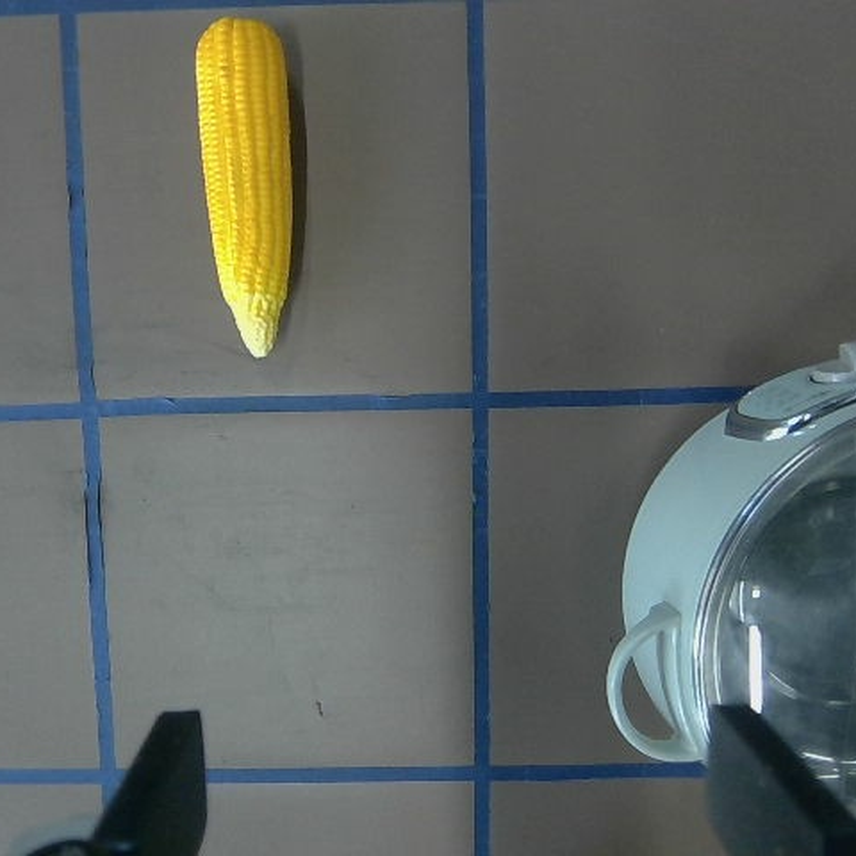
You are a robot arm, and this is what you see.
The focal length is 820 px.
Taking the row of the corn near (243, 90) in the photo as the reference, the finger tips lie below it.
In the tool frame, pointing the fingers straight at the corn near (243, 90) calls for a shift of 0.09 metres to the left and 0.21 metres up.
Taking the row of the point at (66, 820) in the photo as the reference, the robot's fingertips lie above it.
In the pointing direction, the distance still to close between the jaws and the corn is 0.30 metres.
